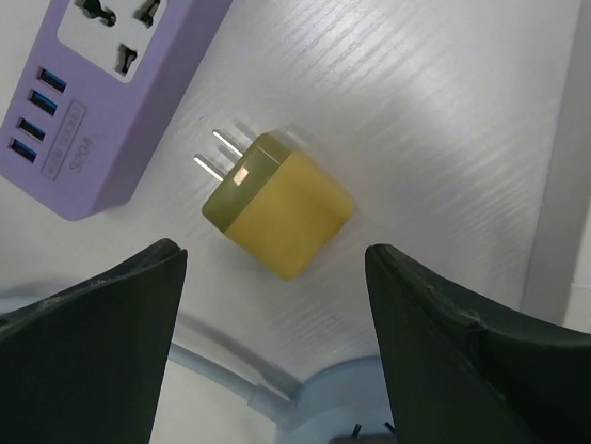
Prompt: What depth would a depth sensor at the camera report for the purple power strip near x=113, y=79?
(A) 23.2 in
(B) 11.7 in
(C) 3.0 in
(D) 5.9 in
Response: (D) 5.9 in

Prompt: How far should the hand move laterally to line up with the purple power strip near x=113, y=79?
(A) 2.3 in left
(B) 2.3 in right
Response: (A) 2.3 in left

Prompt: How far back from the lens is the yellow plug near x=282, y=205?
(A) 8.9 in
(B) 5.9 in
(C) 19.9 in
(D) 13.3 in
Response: (B) 5.9 in

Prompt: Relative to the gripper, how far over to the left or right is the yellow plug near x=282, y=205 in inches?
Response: 0.1 in right

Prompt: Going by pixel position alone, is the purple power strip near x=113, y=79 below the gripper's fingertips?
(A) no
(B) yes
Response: (A) no

